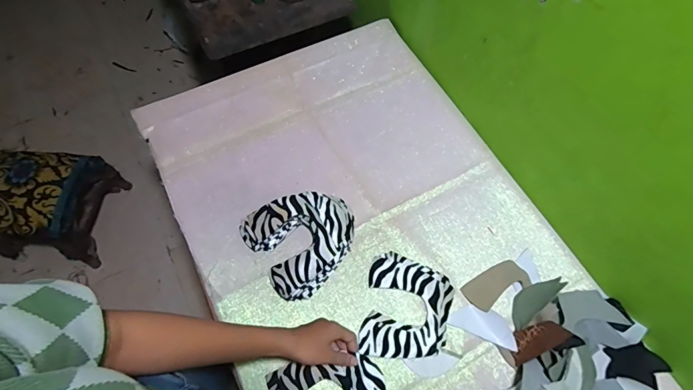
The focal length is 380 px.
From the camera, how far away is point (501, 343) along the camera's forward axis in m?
0.635

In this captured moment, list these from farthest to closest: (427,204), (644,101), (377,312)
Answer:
(427,204), (377,312), (644,101)

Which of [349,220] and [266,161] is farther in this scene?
[266,161]

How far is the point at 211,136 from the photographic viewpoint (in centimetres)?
75.7

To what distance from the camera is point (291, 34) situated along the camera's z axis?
909 mm

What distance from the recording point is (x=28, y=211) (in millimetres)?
1065

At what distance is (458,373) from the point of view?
621mm

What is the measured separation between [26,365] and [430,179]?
64.7cm

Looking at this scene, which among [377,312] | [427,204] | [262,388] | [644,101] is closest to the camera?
[644,101]

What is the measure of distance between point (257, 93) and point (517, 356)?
68.1 centimetres

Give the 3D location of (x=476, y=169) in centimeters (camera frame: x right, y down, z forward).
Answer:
(25.3, -5.2, 76.5)

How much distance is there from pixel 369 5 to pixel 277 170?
0.505 m

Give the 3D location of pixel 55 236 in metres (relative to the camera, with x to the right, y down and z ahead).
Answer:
(-0.877, 0.125, 1.102)

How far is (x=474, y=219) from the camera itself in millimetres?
732

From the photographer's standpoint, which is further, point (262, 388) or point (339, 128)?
point (339, 128)

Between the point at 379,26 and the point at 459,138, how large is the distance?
0.339m

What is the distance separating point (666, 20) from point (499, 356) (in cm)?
50.6

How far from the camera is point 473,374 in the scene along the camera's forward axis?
0.620 meters

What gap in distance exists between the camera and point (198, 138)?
0.754 meters

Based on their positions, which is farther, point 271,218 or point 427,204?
point 427,204

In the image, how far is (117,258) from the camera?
1.409 m

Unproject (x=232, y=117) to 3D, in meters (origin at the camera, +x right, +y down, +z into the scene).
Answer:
(-0.241, -0.163, 0.781)

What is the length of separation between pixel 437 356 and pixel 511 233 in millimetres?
261
